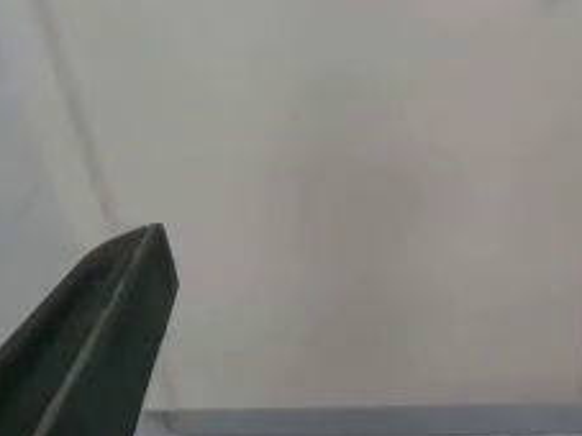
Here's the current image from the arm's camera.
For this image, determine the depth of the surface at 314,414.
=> Approximately 0.85m.
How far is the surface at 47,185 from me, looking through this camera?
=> Approximately 0.66m.
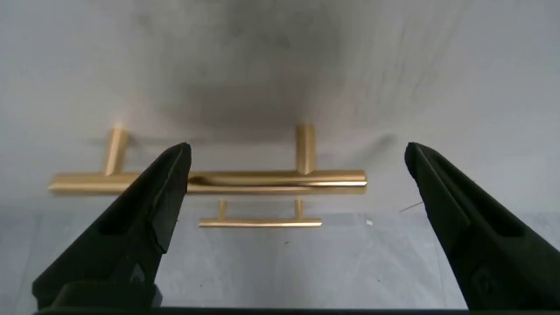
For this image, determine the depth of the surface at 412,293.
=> Approximately 0.48m.
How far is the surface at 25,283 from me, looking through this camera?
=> Approximately 0.52m.
